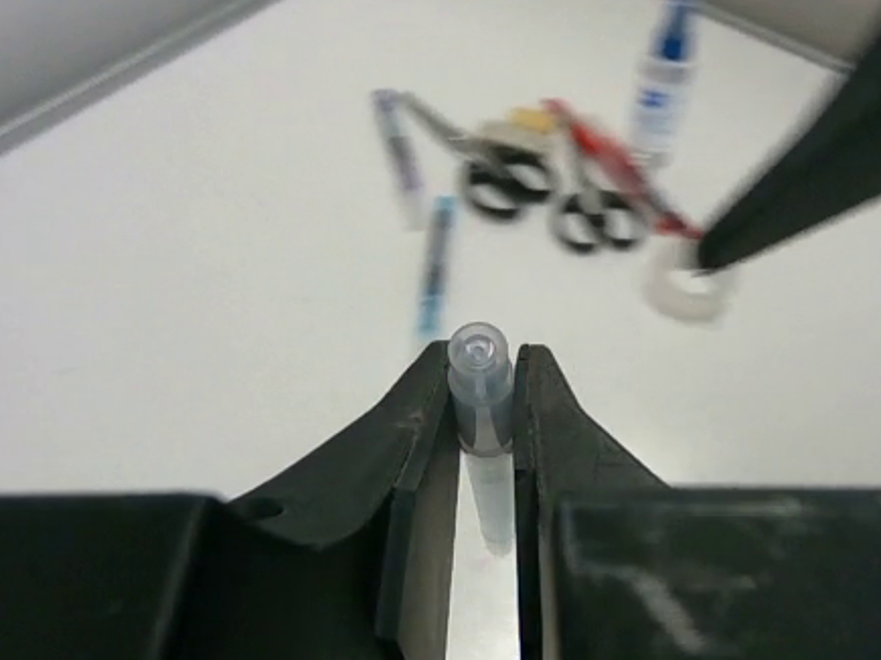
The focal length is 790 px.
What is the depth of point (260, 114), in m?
0.582
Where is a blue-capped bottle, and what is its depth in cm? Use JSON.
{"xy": [667, 65], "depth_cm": 51.1}
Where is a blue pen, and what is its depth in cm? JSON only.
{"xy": [442, 213], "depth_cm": 52.8}
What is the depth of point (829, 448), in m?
0.436
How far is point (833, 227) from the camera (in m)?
0.548
